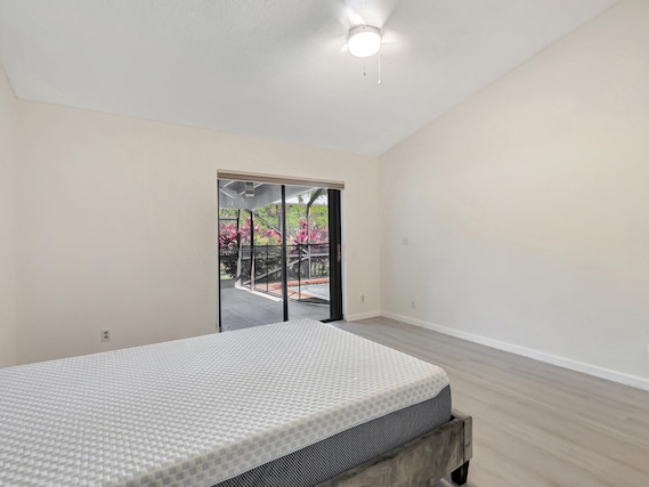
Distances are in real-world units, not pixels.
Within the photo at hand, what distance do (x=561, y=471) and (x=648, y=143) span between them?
237cm

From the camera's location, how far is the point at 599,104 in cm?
263

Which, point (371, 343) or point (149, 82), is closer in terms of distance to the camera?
point (371, 343)

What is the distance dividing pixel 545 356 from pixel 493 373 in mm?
647

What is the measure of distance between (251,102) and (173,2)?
3.84ft

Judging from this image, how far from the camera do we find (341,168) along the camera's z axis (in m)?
4.55

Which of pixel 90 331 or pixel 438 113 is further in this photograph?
pixel 438 113

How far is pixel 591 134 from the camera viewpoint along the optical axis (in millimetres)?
2679

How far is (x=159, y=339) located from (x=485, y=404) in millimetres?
2953

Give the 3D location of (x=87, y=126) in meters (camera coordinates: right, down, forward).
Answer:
(-2.14, -1.06, 3.04)

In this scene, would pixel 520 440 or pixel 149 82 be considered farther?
pixel 149 82

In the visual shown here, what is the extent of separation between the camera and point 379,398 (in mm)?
1284

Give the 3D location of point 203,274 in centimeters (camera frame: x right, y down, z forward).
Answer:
(-129, 33, 358)

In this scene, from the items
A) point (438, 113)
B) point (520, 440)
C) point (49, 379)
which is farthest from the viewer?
point (438, 113)

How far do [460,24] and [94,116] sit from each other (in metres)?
3.24

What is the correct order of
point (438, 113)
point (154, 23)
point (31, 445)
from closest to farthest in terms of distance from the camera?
point (31, 445) → point (154, 23) → point (438, 113)

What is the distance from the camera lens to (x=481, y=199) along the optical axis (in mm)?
3519

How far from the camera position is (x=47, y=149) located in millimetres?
2892

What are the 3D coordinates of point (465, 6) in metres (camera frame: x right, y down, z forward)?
(1.04, -1.75, 2.42)

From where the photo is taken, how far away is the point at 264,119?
11.6 feet

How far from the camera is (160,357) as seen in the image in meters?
1.78

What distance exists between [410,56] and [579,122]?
1536 mm

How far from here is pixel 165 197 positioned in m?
3.39
